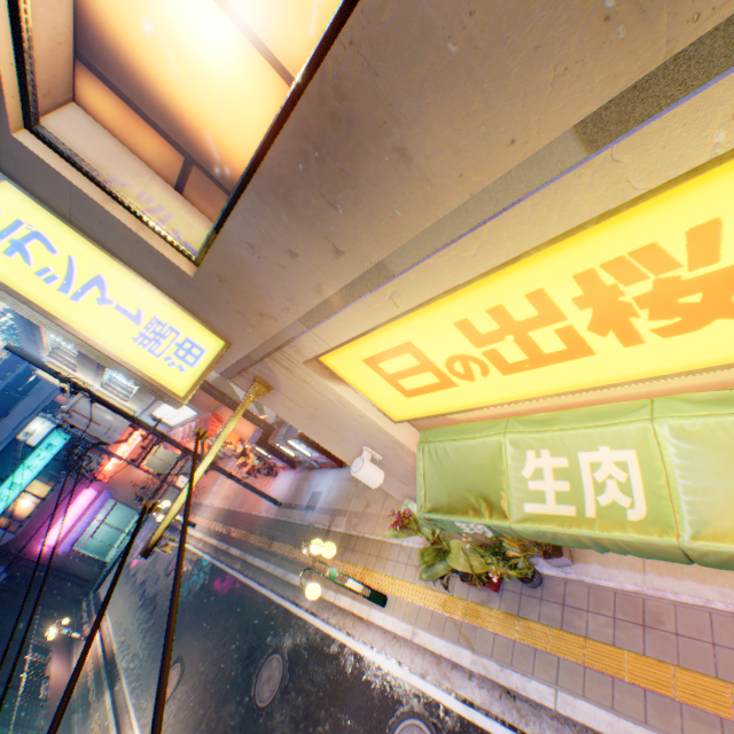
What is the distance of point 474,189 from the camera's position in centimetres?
190

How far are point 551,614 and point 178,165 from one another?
7578mm

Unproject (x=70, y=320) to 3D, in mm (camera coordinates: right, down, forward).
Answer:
(-2802, -439, 3469)

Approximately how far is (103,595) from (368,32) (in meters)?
35.4

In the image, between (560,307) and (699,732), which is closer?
(560,307)

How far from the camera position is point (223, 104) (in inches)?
107

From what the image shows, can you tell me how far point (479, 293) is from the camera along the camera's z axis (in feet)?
8.39

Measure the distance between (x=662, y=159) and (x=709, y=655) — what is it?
570cm

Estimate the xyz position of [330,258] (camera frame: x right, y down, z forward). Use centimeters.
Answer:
(-26, -79, 267)

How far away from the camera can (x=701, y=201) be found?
5.51 feet

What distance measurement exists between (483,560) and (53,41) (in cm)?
771

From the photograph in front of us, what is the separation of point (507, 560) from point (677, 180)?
18.9 feet

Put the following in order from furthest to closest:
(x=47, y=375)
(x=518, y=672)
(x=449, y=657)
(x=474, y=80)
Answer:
(x=47, y=375) → (x=449, y=657) → (x=518, y=672) → (x=474, y=80)

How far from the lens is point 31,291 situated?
11.0 feet

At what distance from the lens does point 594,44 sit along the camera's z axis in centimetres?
133

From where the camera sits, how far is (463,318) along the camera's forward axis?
2.80 metres

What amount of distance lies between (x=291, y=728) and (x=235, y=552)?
768 cm

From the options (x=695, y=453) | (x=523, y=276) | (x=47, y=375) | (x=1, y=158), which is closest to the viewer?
(x=523, y=276)

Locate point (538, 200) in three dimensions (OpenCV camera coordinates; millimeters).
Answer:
(851, -828, 1821)

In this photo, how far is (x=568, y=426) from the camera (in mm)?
3303

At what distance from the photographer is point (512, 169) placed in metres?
1.76

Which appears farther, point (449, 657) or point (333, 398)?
point (449, 657)

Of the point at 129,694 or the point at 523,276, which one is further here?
the point at 129,694
